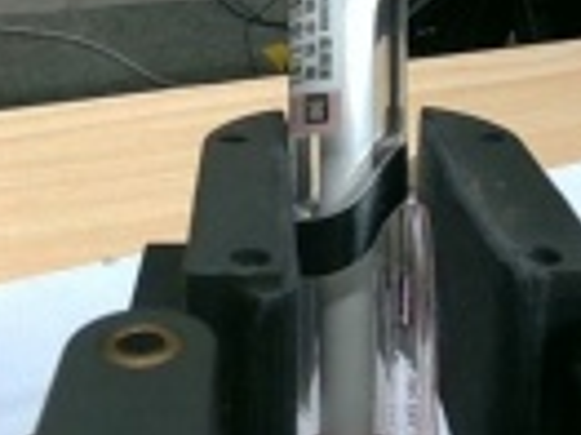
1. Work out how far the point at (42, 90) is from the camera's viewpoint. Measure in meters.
1.465
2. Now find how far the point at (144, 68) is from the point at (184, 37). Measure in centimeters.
13.1
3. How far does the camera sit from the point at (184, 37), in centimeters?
165.6
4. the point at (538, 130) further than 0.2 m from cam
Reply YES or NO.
YES
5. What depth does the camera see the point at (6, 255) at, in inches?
11.6
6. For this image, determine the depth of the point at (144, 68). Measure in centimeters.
156.0
